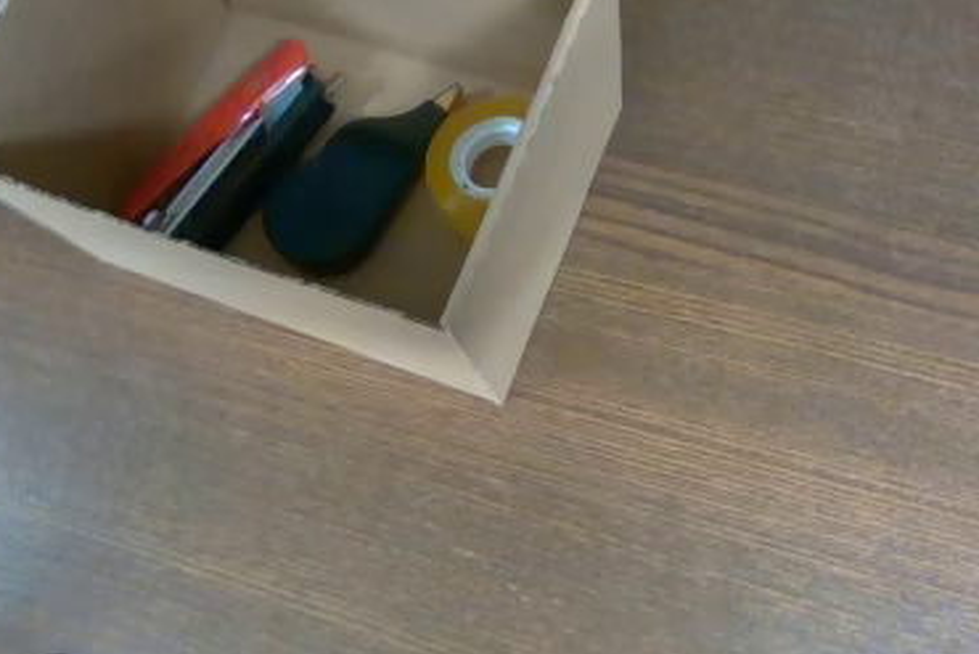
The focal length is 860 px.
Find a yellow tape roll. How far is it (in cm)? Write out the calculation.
Location: (482, 125)
Endpoints: (444, 211), (492, 99)
Span in pixels = √((492 − 444)² + (211 − 99)²) = 122 px
Physical span ≈ 5.0 cm
Distance from the camera = focal length × physical span ÷ span in pixels = 860 × 5.0 ÷ 122 = 35.2 cm
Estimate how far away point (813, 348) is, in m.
0.323
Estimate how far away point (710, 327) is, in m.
0.330
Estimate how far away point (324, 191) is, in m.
0.350
